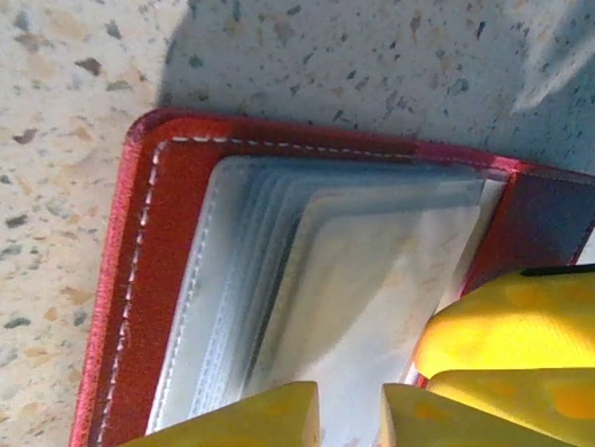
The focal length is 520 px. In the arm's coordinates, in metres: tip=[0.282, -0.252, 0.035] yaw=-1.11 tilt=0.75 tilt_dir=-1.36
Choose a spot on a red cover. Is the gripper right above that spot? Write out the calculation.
Red cover: pixel (548, 209)
Going straight down, the gripper lands at: (311, 372)
Gap right in the image ≈ 0.096 m
Gap up in the image ≈ -0.010 m, after correcting for the viewing angle (in raw pixels, the point is above the landing spot)
Image right, in the arm's axes = (cos(yaw), sin(yaw)) = (cos(-1.11), sin(-1.11)) = (0.445, -0.896)
Image up, in the arm's axes = (-sin(yaw), cos(yaw)) = (0.896, 0.445)
Move = gap right × image right + gap up × image up = 0.096 × (0.445, -0.896) + (-0.010) × (0.896, 0.445) = (0.034, -0.090) m
Goal = tip + move = (0.282, -0.252) + (0.034, -0.090) = (0.316, -0.342) m
Distance to move = √(0.034² + (-0.090)²) = 0.096 m
Lined up (within 0.02 m)? 0.096 ≥ 0.02, so no
